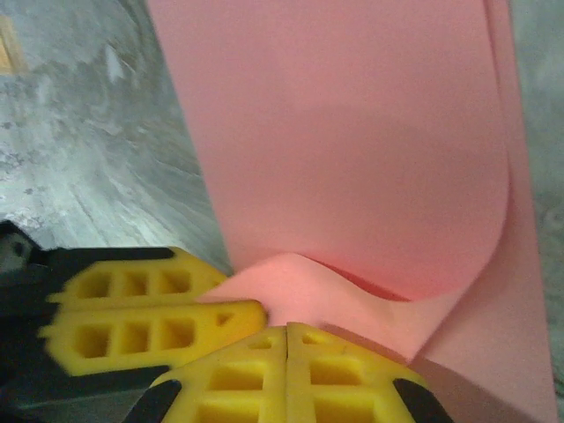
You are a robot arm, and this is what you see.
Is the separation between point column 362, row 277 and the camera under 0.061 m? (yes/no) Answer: No
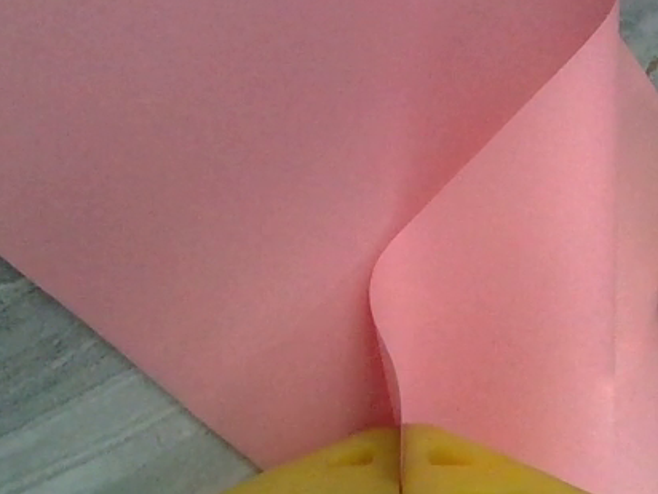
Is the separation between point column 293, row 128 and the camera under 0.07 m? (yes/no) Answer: No
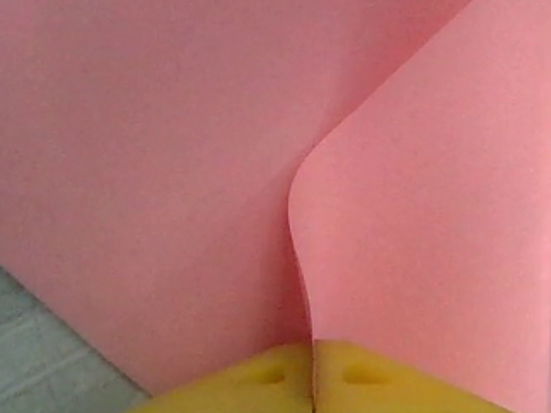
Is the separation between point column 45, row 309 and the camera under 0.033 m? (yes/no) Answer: No
